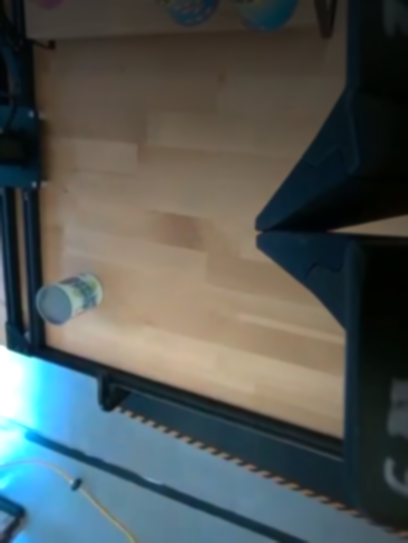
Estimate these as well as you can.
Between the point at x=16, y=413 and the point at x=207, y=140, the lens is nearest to the point at x=207, y=140.
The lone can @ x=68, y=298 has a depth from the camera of 55.1 centimeters.
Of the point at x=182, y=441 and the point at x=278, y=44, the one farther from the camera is the point at x=182, y=441.
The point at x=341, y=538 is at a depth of 155.1 centimeters.
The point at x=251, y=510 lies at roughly 170.2 centimeters from the camera.
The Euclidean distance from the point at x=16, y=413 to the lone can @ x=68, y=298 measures 209.0 centimeters.
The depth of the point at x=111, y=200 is 57.6 centimeters.
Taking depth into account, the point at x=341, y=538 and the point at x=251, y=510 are 39.7 centimeters apart.
